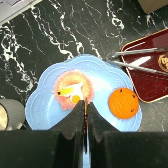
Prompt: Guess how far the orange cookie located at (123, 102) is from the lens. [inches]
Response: The depth is 8.1 in.

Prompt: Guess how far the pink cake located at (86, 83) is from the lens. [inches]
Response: The depth is 7.5 in.

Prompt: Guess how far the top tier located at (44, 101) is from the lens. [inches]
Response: The depth is 8.1 in.

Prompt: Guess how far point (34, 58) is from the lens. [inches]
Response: The depth is 17.4 in.

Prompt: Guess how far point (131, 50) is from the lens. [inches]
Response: The depth is 16.4 in.

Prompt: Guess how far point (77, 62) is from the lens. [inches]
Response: The depth is 8.4 in.

